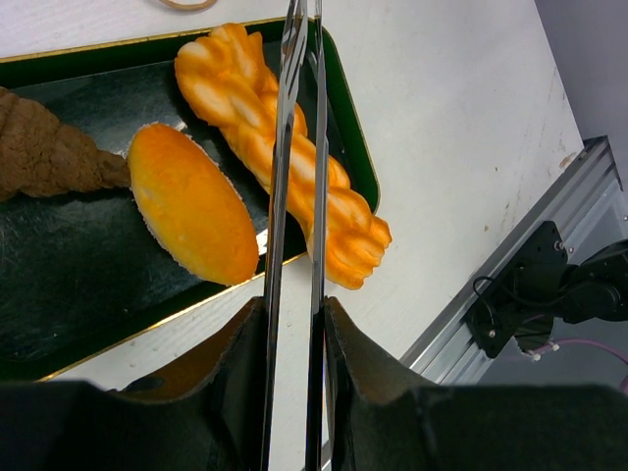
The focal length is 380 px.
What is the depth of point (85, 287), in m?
0.255
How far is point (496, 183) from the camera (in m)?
0.467
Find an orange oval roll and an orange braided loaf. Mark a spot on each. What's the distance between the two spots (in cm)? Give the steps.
Orange oval roll: at (192, 210), depth ~ 23.7 cm
Orange braided loaf: at (226, 80), depth ~ 27.1 cm
Difference across the image ~ 9.5 cm
Depth difference = 27.1 - 23.7 = 3.4 cm
Straight-line distance = sqrt(difference across the image**2 + depth difference**2) = sqrt(9.5**2 + 3.4**2) = 10.1 cm
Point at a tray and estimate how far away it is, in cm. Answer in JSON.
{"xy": [88, 280], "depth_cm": 25.6}
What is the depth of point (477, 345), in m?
0.452
